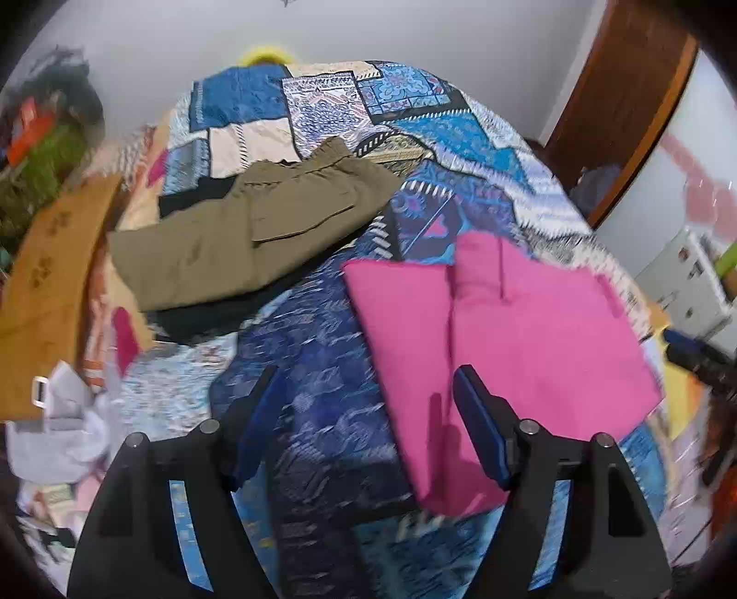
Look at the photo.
Q: hey which is further back, the patterned bedspread located at (323, 350) or the spot at pixel (394, 243)
A: spot at pixel (394, 243)
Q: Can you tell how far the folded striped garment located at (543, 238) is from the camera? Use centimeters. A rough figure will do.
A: Not found.
